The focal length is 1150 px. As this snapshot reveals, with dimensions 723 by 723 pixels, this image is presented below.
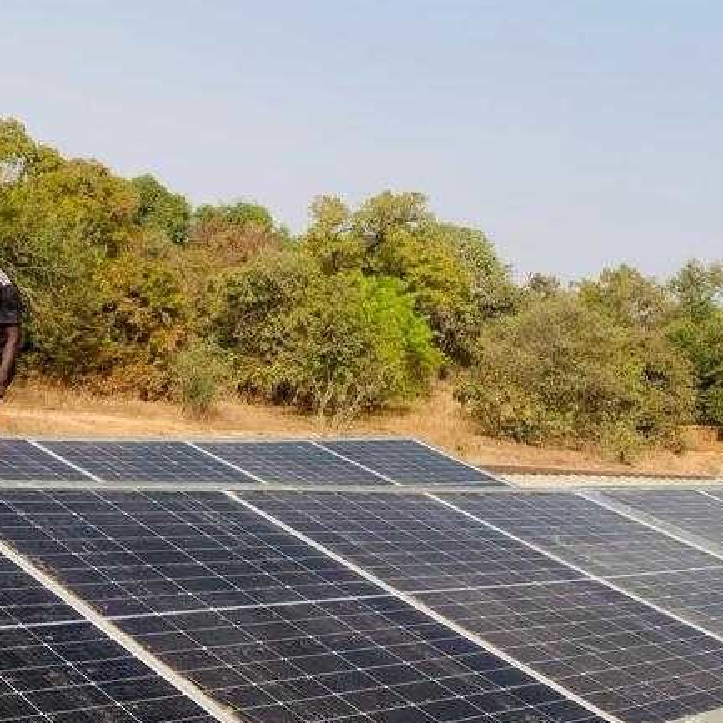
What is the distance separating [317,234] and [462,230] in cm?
1917

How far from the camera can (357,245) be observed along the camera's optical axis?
190 feet

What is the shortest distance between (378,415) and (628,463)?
947cm

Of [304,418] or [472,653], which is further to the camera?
[304,418]

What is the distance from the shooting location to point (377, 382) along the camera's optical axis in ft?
139

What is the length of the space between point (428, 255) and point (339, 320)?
16.7 meters

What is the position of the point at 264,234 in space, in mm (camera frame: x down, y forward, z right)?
(-8067, 73303, -6201)

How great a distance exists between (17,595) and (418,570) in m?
3.07

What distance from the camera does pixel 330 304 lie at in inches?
1705

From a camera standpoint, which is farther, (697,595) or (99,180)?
(99,180)

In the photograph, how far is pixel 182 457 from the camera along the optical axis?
41.5ft

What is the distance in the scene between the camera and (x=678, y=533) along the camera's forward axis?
1082cm

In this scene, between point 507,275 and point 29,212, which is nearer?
point 29,212

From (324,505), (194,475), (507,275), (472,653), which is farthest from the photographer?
(507,275)

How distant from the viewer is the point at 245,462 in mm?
13080

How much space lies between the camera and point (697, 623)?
8171mm

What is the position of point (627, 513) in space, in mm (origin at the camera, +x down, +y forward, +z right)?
(1483, 11152, 2578)

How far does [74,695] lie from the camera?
184 inches

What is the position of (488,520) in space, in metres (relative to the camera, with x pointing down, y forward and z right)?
(1.35, 9.71, 1.08)

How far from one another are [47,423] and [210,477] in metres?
20.7

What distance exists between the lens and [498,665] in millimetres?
6353

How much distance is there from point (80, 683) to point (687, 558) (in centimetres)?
656

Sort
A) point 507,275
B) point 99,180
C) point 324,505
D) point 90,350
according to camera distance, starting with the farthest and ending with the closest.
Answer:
point 507,275 → point 99,180 → point 90,350 → point 324,505
